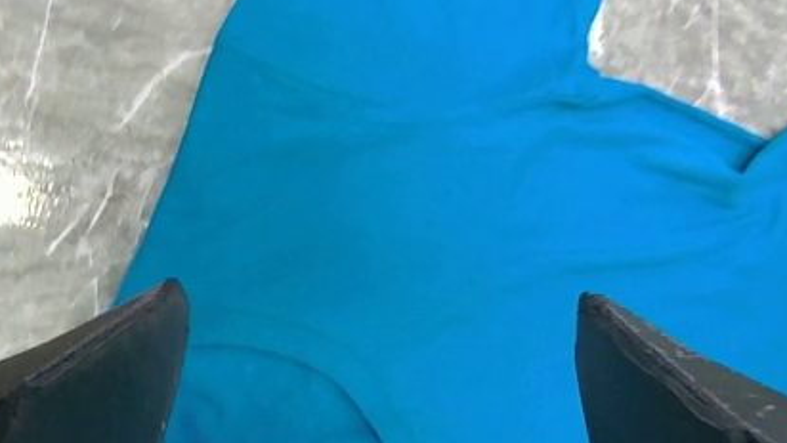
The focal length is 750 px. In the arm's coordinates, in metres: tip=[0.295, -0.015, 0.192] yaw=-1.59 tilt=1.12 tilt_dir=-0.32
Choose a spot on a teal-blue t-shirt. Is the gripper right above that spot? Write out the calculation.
Teal-blue t-shirt: pixel (407, 176)
Where the gripper would land: (161, 318)
Offset right in the picture ≈ 0.112 m
Offset up in the picture ≈ 0.071 m
Picture right, in the arm's axes = (cos(yaw), sin(yaw)) = (cos(-1.59), sin(-1.59)) = (-0.019, -1.000)
Picture up, in the arm's axes = (-sin(yaw), cos(yaw)) = (1.000, -0.019)
Move = offset right × picture right + offset up × picture up = 0.112 × (-0.019, -1.000) + 0.071 × (1.000, -0.019) = (0.069, -0.113) m
New position = tip + move = (0.295, -0.015) + (0.069, -0.113) = (0.364, -0.128) m
Length of the move = √(0.069² + (-0.113)²) = 0.132 m
Lined up (within 0.02 m)? 0.132 ≥ 0.02, so no
